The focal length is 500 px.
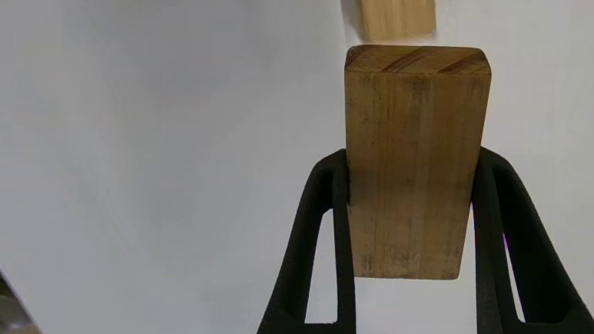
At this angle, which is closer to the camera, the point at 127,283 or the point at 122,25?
the point at 122,25

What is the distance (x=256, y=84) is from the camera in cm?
24.2

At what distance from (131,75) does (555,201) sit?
9.59 inches

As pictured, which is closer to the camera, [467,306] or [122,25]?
[122,25]

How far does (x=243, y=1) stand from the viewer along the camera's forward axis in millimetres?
226

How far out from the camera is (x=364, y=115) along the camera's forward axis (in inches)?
4.42

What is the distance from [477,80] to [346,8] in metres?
0.14

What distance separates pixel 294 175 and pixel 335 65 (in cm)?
6.0

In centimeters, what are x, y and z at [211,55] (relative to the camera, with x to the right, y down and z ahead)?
(-3.8, -5.1, 23.5)

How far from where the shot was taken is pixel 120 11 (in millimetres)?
224

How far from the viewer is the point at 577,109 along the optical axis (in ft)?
0.85

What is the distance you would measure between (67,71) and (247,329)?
0.17m

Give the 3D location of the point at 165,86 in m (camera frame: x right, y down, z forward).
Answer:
(-0.059, -0.037, 0.239)

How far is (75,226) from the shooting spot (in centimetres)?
25.9

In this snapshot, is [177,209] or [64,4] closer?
[64,4]

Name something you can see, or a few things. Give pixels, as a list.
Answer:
- thin tan slab [416, 100]

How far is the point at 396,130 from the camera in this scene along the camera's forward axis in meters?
0.11

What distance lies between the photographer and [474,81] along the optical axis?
104mm
